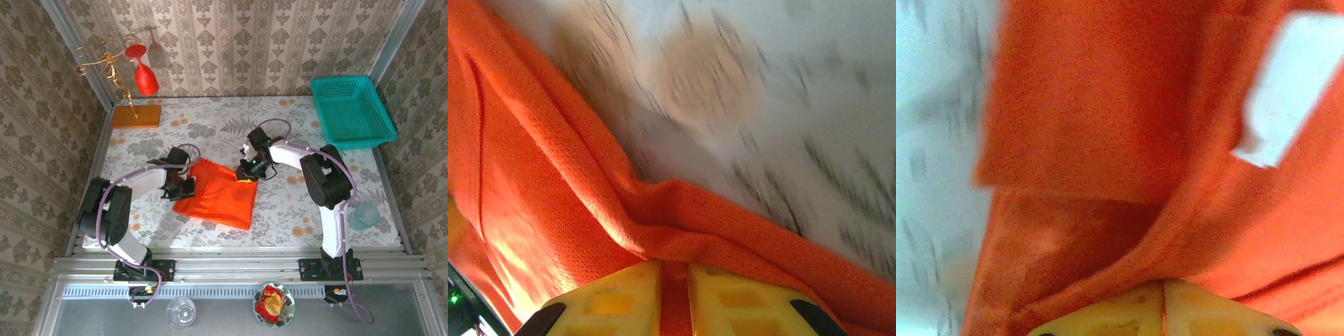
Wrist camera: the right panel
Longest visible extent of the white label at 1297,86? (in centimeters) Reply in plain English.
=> Probably 3.6 centimeters.
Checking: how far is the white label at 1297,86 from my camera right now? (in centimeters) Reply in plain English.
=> That's 7.4 centimeters.
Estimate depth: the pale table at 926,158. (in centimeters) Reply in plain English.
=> About 7.0 centimeters.
